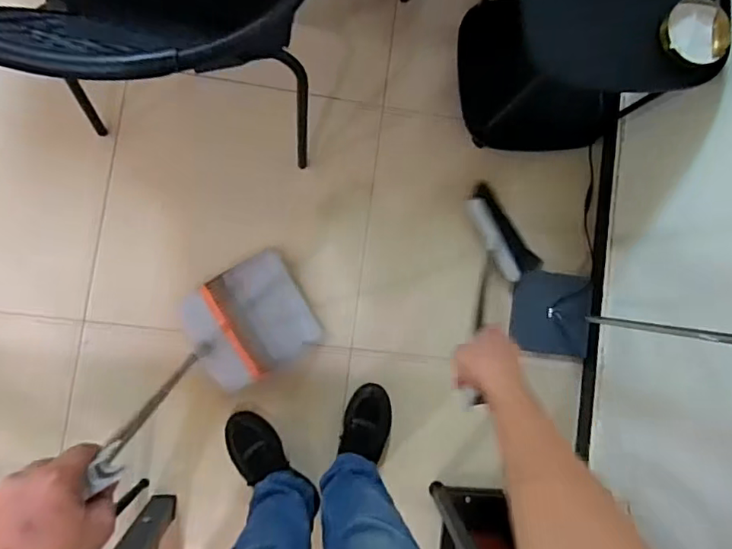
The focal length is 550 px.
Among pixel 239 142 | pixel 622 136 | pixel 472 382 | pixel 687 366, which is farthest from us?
pixel 239 142

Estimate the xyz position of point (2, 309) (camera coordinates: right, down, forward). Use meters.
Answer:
(-0.817, 0.074, 1.352)

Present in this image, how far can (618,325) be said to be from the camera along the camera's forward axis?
4.211 feet

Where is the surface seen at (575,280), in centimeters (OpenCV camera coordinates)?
(53.6, 1.4, 136.6)

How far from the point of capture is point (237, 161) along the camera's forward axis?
1451 millimetres

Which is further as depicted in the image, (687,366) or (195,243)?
(195,243)

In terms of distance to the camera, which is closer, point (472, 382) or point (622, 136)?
point (472, 382)

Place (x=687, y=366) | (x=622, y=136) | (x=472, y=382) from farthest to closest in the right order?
(x=622, y=136), (x=687, y=366), (x=472, y=382)

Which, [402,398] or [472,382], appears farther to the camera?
[402,398]

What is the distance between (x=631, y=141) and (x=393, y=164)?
0.585 meters

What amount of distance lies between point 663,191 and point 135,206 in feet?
4.043

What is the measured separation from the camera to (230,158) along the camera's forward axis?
1.446 meters

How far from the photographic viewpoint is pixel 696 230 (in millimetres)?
1076

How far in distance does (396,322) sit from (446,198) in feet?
1.134

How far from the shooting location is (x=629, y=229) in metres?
1.270

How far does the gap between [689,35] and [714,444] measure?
72.2 cm

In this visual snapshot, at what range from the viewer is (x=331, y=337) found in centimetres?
138.0

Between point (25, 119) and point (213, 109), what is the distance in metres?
0.398

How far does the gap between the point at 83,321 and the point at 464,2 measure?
4.010 ft

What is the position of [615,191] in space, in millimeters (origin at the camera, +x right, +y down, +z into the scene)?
(628, -210, 1320)

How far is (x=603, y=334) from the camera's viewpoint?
1.331m

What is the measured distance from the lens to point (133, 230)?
1.392 metres

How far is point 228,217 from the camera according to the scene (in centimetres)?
146.5
